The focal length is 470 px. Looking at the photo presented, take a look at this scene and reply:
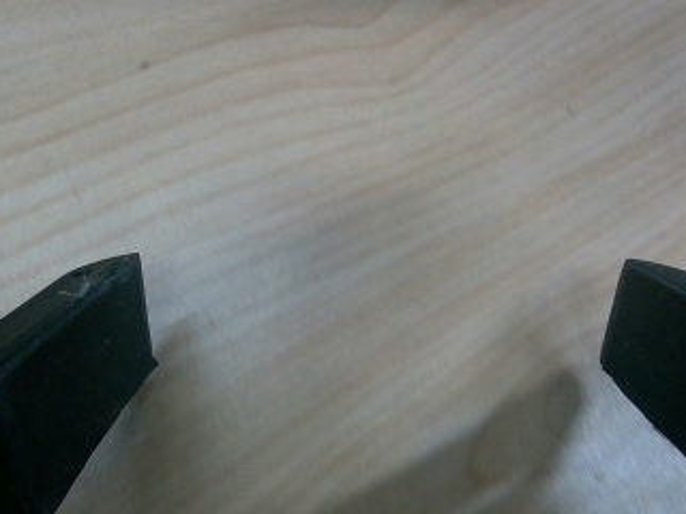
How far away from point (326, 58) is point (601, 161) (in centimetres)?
8.2

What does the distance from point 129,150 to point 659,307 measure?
120 mm

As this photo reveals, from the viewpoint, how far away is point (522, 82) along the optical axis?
13.7cm

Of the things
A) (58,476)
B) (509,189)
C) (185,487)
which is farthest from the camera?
(509,189)

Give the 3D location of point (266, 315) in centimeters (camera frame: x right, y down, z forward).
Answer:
(-1.7, 1.3, 10.3)

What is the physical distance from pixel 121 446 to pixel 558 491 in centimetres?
8.6

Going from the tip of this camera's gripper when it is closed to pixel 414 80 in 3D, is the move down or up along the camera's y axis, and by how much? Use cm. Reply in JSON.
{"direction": "up", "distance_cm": 5.9}

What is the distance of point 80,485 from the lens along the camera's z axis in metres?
0.086

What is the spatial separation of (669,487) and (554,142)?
0.279 feet

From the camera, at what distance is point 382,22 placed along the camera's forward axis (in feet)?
0.474

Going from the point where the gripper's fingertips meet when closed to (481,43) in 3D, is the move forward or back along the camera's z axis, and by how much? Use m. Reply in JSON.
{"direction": "forward", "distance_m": 0.029}

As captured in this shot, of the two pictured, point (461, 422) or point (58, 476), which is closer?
point (58, 476)

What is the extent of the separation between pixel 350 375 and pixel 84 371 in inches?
2.01

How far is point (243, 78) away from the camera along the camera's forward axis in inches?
5.18

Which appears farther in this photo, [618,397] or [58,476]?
[618,397]

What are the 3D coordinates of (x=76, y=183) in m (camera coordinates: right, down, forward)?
(-0.067, -0.018, 0.114)

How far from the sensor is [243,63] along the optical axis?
13.4 cm

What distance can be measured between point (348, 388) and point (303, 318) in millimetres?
18

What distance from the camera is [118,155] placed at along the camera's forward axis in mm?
118

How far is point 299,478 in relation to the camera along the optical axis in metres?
0.089

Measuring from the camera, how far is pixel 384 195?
11.8 centimetres

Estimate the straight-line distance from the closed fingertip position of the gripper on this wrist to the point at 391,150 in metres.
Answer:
0.037

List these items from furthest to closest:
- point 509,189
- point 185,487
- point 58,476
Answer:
point 509,189, point 185,487, point 58,476

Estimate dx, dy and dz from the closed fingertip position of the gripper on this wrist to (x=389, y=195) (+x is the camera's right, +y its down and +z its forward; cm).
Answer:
(0.5, -2.3, 0.4)

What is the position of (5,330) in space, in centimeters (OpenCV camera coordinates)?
(-4.4, 1.0, 5.9)

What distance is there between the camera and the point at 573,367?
10.2 centimetres

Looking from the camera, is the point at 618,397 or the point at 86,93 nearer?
the point at 618,397
